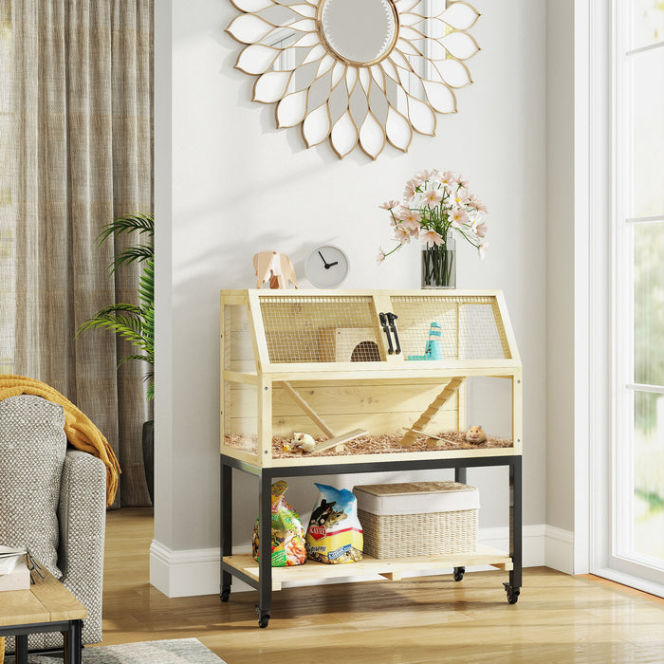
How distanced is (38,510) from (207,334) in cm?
106

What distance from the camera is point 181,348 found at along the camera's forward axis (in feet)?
11.6

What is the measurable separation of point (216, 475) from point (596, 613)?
1438 mm

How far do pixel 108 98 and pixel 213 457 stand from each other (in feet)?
8.48

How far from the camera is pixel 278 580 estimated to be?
125 inches

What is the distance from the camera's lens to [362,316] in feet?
11.2

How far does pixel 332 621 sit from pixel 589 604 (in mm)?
938

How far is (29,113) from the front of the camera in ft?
16.9

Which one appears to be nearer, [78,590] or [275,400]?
[78,590]

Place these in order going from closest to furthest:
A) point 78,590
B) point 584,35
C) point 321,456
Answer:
point 78,590
point 321,456
point 584,35

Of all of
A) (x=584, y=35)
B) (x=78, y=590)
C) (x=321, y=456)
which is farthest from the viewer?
(x=584, y=35)

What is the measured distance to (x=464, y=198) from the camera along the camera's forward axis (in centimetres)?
352

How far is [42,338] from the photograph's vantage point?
527 cm

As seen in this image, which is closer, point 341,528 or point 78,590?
point 78,590

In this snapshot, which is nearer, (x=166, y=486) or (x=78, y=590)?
(x=78, y=590)

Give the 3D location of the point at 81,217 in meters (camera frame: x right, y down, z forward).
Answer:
(-1.38, -0.63, 5.29)

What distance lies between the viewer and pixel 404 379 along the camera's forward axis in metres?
3.63

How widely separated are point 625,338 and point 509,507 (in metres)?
0.82

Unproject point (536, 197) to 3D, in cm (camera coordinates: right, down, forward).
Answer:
(86, -56, 405)

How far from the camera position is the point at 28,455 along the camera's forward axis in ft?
8.98

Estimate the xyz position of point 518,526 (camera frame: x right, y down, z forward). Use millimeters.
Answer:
(680, 711, 3518)

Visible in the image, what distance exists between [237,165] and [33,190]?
199cm

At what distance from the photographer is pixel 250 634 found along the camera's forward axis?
3.10 metres
